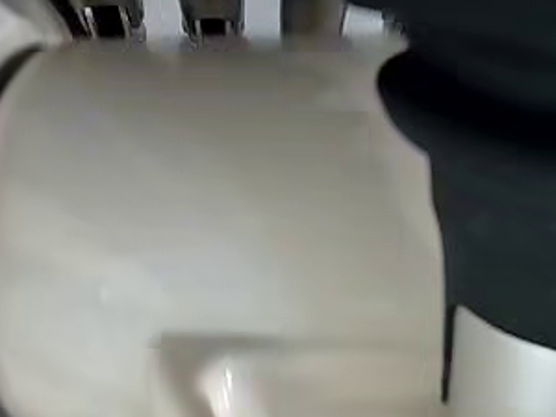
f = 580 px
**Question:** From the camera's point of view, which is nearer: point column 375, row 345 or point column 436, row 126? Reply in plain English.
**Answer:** For point column 375, row 345 versus point column 436, row 126, closer to the camera is point column 436, row 126.

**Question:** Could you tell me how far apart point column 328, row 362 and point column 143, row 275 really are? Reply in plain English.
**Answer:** Point column 328, row 362 and point column 143, row 275 sit about 33 millimeters from each other.

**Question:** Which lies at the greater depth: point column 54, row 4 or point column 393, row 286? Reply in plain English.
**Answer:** Looking at point column 54, row 4 and point column 393, row 286, the one further back is point column 54, row 4.

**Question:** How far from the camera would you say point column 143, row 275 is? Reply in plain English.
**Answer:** The camera sees point column 143, row 275 at a depth of 93 millimeters.

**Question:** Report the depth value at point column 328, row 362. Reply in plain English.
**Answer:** The z-distance from the camera to point column 328, row 362 is 90 millimeters.

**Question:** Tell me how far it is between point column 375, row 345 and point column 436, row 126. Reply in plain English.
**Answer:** The distance separating point column 375, row 345 and point column 436, row 126 is roughly 39 millimeters.

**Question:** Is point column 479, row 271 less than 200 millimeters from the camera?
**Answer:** yes

